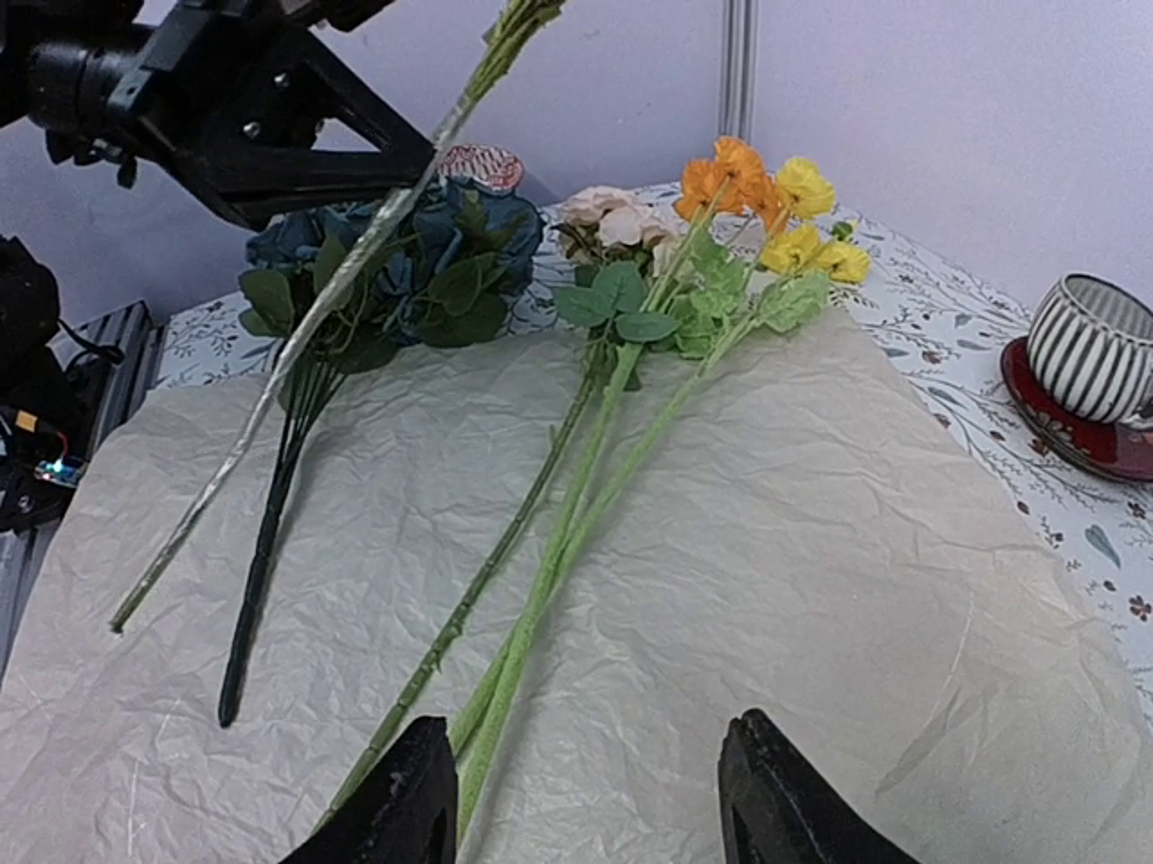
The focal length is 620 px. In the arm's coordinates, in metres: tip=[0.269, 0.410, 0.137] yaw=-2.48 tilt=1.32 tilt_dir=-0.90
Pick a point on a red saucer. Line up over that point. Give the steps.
Red saucer: at (1110, 450)
Spot straight below the gripper: (601, 863)
Error right in the picture: about 0.340 m
Error up in the picture: about 0.175 m
Picture right, in the arm's axes = (cos(yaw), sin(yaw)) = (cos(-2.48), sin(-2.48)) = (-0.789, -0.614)
Picture up, in the arm's axes = (-sin(yaw), cos(yaw)) = (0.614, -0.789)
Move = error right * picture right + error up * picture up = 0.340 * (-0.789, -0.614) + 0.175 * (0.614, -0.789) = (-0.161, -0.347) m
Target = tip + move = (0.269, 0.410) + (-0.161, -0.347) = (0.108, 0.063) m
Distance to move = sqrt((-0.161)^2 + (-0.347)^2) = 0.383 m
Lined up before the move (within 0.02 m)? 0.383 >= 0.02, so no
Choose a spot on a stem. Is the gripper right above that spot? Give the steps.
Stem: at (454, 625)
Spot straight below the gripper: (601, 863)
Error right in the picture: about -0.060 m
Error up in the picture: about 0.101 m
Picture right, in the arm's axes = (cos(yaw), sin(yaw)) = (cos(-2.48), sin(-2.48)) = (-0.789, -0.614)
Picture up, in the arm's axes = (-sin(yaw), cos(yaw)) = (0.614, -0.789)
Move = error right * picture right + error up * picture up = -0.060 * (-0.789, -0.614) + 0.101 * (0.614, -0.789) = (0.109, -0.043) m
Target = tip + move = (0.269, 0.410) + (0.109, -0.043) = (0.378, 0.367) m
Distance to move = sqrt(0.109^2 + (-0.043)^2) = 0.117 m
Lined up (within 0.02 m)? 0.117 >= 0.02, so no
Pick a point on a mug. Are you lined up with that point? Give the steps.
Mug: at (1090, 333)
Spot straight below the gripper: (601, 863)
Error right in the picture: about 0.314 m
Error up in the picture: about 0.213 m
Picture right, in the arm's axes = (cos(yaw), sin(yaw)) = (cos(-2.48), sin(-2.48)) = (-0.789, -0.614)
Picture up, in the arm's axes = (-sin(yaw), cos(yaw)) = (0.614, -0.789)
Move = error right * picture right + error up * picture up = 0.314 * (-0.789, -0.614) + 0.213 * (0.614, -0.789) = (-0.117, -0.361) m
Target = tip + move = (0.269, 0.410) + (-0.117, -0.361) = (0.152, 0.049) m
Distance to move = sqrt((-0.117)^2 + (-0.361)^2) = 0.379 m
Lined up (within 0.02 m)? 0.379 >= 0.02, so no
